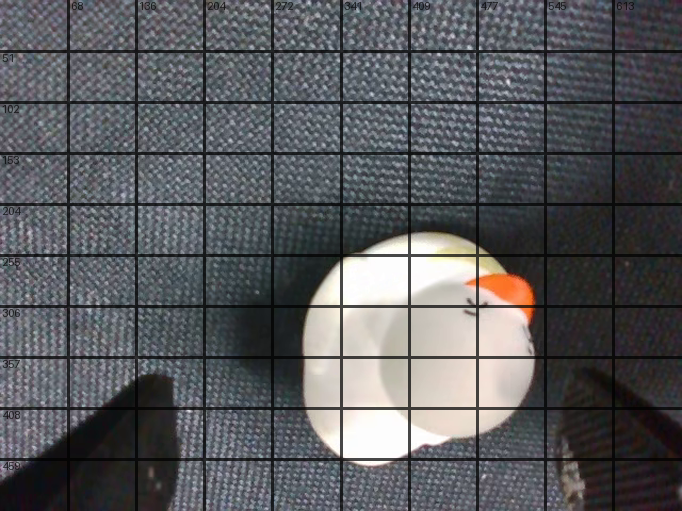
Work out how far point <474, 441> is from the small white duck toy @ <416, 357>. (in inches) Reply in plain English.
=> From point <474, 441> to the small white duck toy @ <416, 357> it is 2.3 inches.
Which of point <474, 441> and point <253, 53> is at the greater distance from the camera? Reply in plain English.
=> When point <474, 441> and point <253, 53> are compared by camera distance, the farther is point <474, 441>.
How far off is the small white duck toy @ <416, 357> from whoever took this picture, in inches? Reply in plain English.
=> The camera is separated from the small white duck toy @ <416, 357> by 4.4 inches.
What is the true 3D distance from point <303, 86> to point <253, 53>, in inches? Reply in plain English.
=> The direct distance between point <303, 86> and point <253, 53> works out to 0.5 inches.
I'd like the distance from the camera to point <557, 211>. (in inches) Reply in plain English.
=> Judging by eye, point <557, 211> is 5.5 inches from the camera.
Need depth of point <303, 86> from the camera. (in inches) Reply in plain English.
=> The scene depth at point <303, 86> is 5.2 inches.
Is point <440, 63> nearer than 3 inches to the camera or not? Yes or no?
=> No
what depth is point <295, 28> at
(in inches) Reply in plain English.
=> Seen from the camera, point <295, 28> lies at a depth of 5.0 inches.
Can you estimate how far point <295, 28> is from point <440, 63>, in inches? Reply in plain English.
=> distance from point <440, 63> to point <295, 28> is roughly 1.2 inches
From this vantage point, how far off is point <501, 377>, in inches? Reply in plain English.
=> The depth of point <501, 377> is 4.3 inches.
